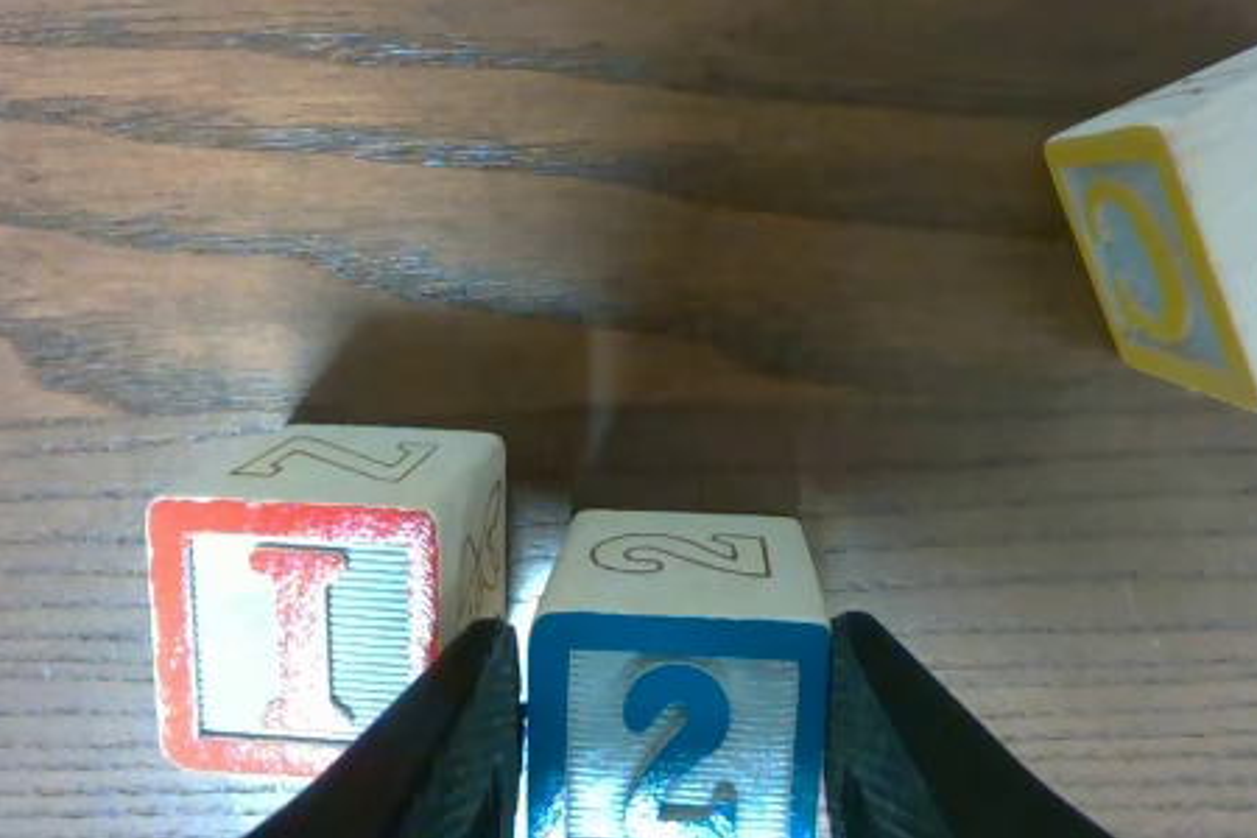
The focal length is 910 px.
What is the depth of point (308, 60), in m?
0.111
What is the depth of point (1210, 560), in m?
0.115
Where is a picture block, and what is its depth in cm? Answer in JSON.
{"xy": [682, 624], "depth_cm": 8.6}
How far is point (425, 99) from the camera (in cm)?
11.1
